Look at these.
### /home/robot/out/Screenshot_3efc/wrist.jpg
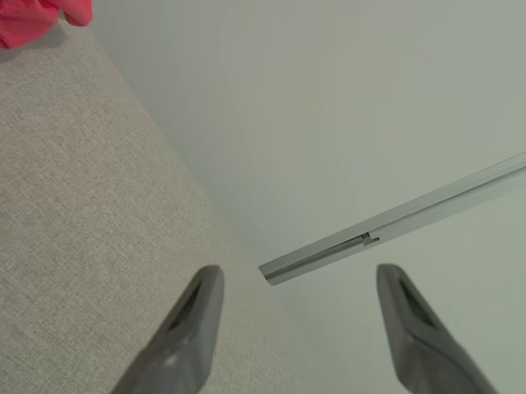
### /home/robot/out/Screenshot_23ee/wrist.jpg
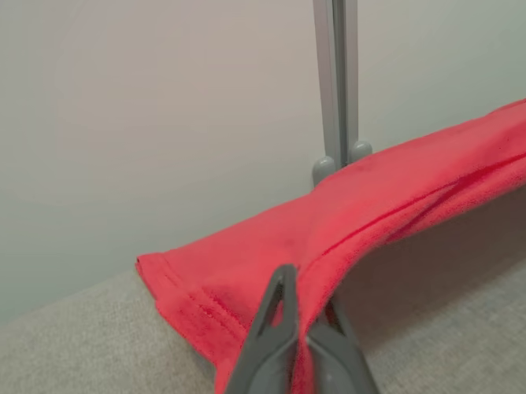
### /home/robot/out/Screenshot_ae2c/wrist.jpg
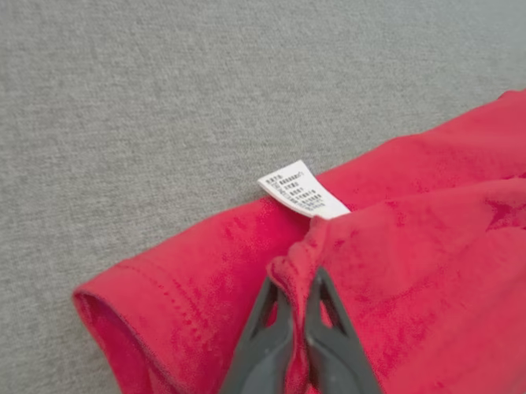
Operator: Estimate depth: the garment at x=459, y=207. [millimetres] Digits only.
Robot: 169
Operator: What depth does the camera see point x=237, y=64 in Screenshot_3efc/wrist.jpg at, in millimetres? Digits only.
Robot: 648
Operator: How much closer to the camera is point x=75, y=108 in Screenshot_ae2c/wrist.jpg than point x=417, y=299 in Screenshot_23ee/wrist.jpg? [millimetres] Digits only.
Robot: 24
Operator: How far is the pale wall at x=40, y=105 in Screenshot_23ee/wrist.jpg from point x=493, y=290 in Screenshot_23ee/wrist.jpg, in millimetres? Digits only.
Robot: 429
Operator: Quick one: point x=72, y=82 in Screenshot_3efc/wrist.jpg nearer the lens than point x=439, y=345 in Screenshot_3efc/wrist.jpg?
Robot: no
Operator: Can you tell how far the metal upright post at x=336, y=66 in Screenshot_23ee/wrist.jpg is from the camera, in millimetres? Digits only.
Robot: 528
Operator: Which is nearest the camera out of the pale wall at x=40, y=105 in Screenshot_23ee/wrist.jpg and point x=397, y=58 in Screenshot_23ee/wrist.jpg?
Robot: pale wall at x=40, y=105 in Screenshot_23ee/wrist.jpg
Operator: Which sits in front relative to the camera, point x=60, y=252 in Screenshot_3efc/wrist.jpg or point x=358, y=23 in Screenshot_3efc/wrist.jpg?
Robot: point x=60, y=252 in Screenshot_3efc/wrist.jpg
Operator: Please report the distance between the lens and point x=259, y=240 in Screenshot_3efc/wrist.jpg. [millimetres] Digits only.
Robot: 798
